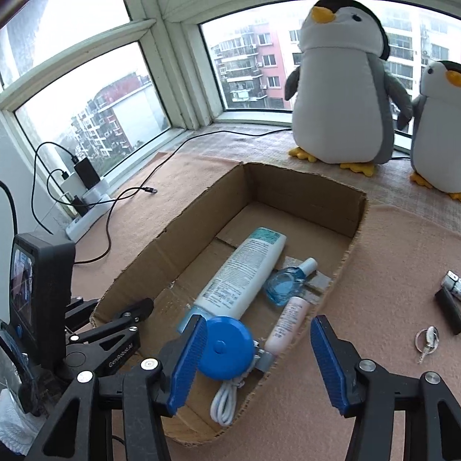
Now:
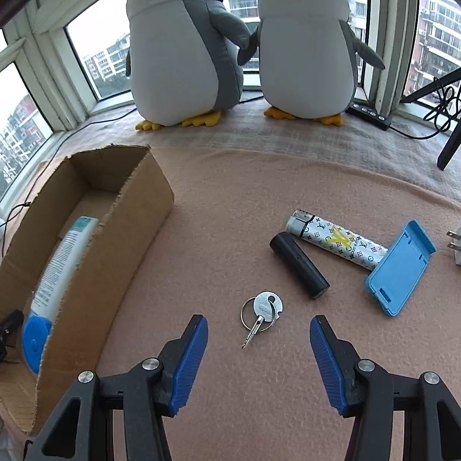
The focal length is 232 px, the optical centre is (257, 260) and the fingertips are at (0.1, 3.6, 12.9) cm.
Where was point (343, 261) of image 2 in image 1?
out of view
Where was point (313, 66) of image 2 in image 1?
[458, 151]
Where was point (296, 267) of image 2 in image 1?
[452, 312]
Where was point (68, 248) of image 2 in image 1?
[259, 256]
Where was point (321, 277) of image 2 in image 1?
out of view
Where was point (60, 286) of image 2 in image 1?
[249, 291]
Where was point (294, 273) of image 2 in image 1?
[446, 316]
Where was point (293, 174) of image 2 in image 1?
[441, 241]
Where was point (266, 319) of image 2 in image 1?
[432, 345]
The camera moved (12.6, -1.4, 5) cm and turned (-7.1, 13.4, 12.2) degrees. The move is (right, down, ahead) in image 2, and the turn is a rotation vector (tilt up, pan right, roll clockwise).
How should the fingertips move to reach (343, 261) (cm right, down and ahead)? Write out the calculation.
Match in image 1: out of view, so can't triangulate
Estimated depth ≈ 16.9 cm
Right of the camera ≈ 6.5 cm
Down from the camera ≈ 0.1 cm
Offset = (right, down, depth) - fingertips = (6.5, 0.1, 16.9) - (0.1, 3.6, 12.9) = (6.4, -3.5, 4.0) cm
Between the fingers? no
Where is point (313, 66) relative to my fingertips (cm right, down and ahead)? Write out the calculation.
Match in image 1: (458, 151)
Lens distortion: too large to triangulate
Estimated depth ≈ 18.5 cm
Right of the camera ≈ 6.1 cm
Down from the camera ≈ -21.4 cm
Offset = (right, down, depth) - fingertips = (6.1, -21.4, 18.5) - (0.1, 3.6, 12.9) = (6.0, -25.0, 5.6) cm
Between the fingers? no
